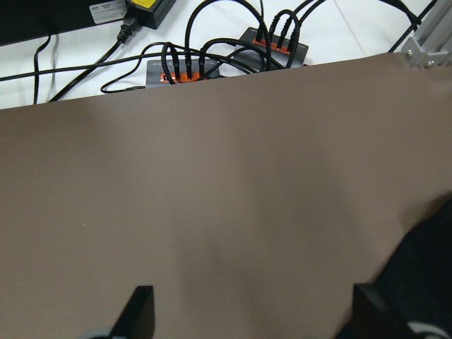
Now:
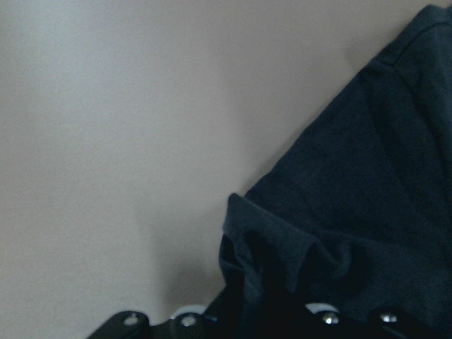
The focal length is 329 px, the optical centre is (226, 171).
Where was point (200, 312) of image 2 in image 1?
on the gripper
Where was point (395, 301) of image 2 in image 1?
out of view
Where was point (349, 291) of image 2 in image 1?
out of view
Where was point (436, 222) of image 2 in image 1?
out of view
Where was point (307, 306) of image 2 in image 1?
on the gripper
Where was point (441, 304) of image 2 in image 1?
out of view
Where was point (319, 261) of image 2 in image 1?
out of view
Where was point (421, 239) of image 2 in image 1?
out of view
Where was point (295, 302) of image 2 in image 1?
on the gripper
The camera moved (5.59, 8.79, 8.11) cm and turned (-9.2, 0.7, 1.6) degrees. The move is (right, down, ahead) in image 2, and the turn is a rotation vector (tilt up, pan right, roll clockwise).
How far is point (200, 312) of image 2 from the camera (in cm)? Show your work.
In image 1: it moves with the camera, so can't triangulate
Depth ≈ 10.4 cm
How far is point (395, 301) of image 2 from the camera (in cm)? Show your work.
In image 1: out of view, so can't triangulate
Depth ≈ 16.0 cm
